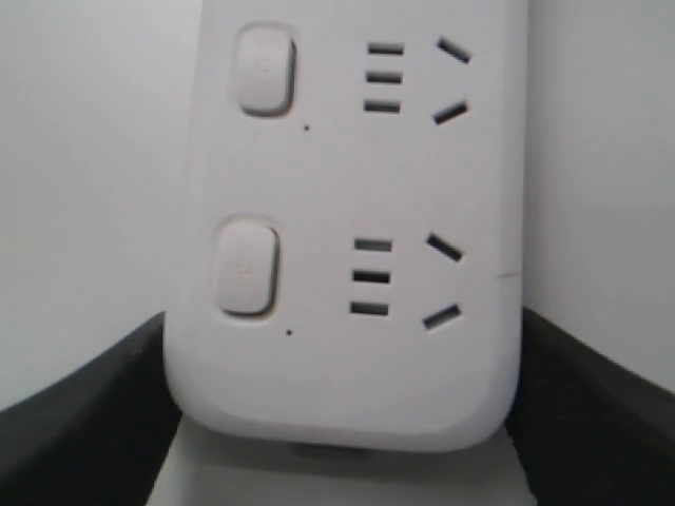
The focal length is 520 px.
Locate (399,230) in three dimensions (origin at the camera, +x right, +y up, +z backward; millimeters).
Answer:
(13, 0, -103)

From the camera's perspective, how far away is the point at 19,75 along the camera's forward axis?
14.5cm

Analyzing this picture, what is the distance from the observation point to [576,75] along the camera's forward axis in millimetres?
142

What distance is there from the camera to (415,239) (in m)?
0.10

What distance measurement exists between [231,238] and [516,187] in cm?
5.8

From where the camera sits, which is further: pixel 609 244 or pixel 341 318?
pixel 609 244

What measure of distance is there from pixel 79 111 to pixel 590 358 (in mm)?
138

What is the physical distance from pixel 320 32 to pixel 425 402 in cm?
7.8

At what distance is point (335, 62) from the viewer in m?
0.11

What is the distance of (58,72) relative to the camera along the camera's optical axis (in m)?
0.14

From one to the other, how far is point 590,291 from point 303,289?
0.253ft

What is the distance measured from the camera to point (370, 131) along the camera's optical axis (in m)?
0.11

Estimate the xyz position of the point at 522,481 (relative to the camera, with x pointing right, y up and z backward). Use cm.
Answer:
(4.4, -6.0, -12.4)

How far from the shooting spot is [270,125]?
0.11m

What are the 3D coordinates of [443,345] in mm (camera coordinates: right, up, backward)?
(20, -22, -99)

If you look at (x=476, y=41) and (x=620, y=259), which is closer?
(x=476, y=41)

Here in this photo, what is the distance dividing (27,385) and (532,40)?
0.16m

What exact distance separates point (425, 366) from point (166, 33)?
11.4 cm

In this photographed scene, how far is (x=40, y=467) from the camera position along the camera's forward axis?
65mm

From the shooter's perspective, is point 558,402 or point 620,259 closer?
point 558,402

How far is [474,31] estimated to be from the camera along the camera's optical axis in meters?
0.11
